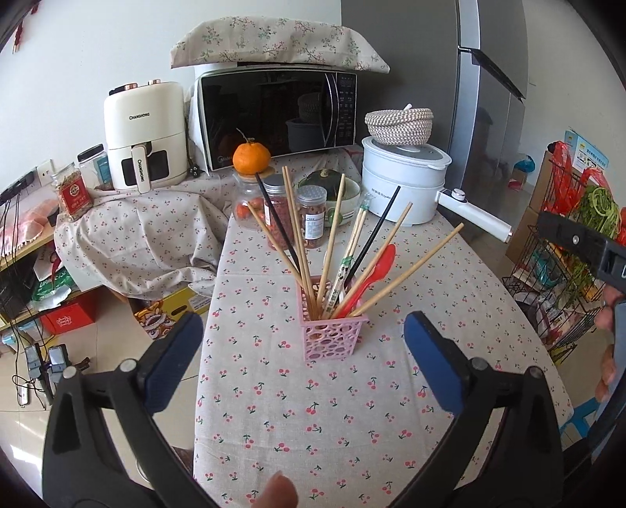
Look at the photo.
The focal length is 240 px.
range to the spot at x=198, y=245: 62.3cm.
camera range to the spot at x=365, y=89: 77.1cm.
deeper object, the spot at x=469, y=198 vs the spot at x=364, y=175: The spot at x=469, y=198.
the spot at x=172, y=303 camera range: 63.0cm.
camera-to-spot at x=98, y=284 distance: 50.4cm.
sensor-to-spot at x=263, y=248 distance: 50.6cm.
